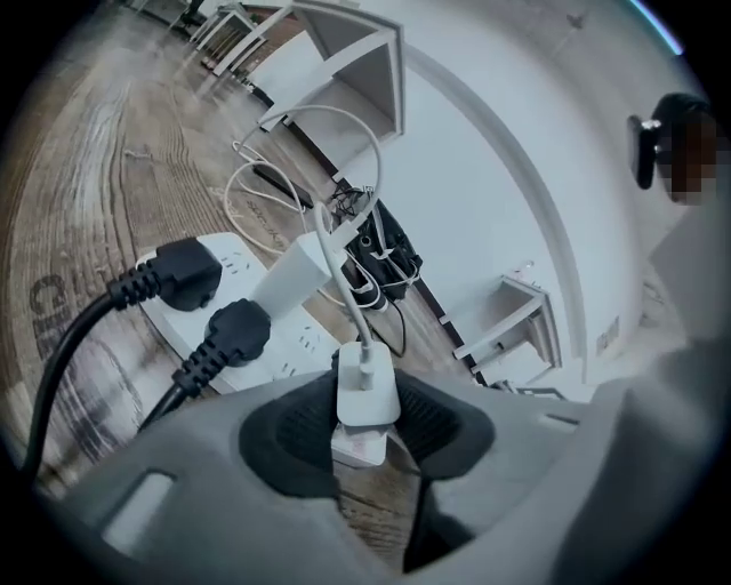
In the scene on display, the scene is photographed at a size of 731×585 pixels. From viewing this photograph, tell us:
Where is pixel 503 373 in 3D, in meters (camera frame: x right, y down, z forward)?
(1.626, 0.991, 1.607)

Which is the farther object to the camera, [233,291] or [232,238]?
[232,238]

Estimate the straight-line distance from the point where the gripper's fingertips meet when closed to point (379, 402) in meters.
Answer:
0.023

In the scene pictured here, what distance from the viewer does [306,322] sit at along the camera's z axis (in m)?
0.144

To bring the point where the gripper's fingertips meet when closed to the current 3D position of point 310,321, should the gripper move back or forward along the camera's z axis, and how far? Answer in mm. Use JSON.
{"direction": "forward", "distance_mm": 38}

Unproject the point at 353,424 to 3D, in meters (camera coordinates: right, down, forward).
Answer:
(-0.007, 0.075, 0.082)

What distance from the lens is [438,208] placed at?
4.297ft

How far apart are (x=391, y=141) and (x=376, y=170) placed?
0.300 meters

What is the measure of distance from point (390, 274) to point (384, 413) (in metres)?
0.372

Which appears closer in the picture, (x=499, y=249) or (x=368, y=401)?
(x=368, y=401)

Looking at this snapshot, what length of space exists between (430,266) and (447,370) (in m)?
1.015

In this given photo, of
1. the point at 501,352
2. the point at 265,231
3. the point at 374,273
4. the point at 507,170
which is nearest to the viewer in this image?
the point at 265,231

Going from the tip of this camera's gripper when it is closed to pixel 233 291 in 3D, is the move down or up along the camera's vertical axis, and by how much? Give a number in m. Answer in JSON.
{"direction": "up", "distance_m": 0.052}

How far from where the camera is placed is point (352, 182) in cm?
137.8

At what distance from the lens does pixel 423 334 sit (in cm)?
65.1

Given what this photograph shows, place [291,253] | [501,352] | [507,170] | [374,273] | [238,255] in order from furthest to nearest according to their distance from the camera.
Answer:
1. [501,352]
2. [507,170]
3. [374,273]
4. [238,255]
5. [291,253]

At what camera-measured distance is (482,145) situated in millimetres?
1062

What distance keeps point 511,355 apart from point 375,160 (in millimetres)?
2423

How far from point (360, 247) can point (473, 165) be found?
4.906 feet

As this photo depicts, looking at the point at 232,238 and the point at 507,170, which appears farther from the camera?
the point at 507,170

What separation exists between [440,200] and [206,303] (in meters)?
1.594

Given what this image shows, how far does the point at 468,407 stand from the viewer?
0.176 feet

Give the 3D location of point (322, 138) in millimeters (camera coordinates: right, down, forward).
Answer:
(-399, -1413, 1295)

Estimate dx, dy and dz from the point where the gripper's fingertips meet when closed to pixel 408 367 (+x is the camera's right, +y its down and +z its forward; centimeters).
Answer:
(8.2, 11.0, 22.8)

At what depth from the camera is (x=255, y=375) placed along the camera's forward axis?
83 millimetres

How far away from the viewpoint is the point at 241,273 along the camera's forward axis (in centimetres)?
11.2

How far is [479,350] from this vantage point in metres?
1.576
